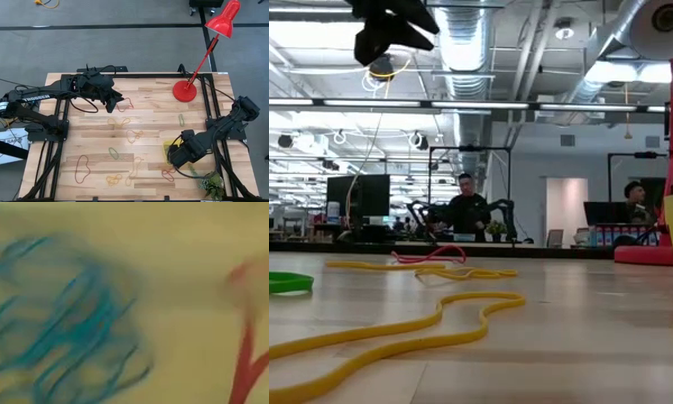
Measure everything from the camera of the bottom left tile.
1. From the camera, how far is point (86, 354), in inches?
Around 9.0 in.
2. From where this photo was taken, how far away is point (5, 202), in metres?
0.217 m or so.
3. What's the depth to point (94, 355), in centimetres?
Point (94, 355) sits about 22.8 cm away.
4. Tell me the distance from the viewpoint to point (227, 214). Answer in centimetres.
Around 22.0 cm.
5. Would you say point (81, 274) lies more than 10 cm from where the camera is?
Yes
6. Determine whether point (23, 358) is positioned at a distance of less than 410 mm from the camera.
Yes
